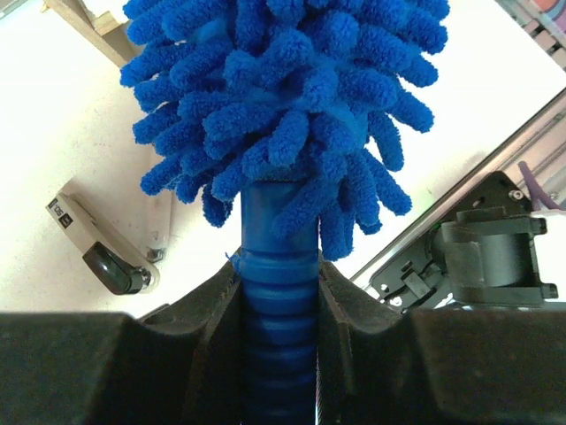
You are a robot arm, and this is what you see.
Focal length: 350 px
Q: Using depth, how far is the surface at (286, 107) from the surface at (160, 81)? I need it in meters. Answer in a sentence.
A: The surface at (160, 81) lies at a distance from the surface at (286, 107) of about 0.037 metres.
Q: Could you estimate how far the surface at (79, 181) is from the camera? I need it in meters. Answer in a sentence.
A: From where the picture was taken, the surface at (79, 181) is about 0.423 metres away.
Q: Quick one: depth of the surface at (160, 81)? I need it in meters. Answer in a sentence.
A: From the look of it, the surface at (160, 81) is 0.097 metres from the camera.
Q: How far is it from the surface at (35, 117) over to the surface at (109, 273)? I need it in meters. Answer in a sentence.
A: The segment joining the surface at (35, 117) and the surface at (109, 273) has a length of 0.233 metres.
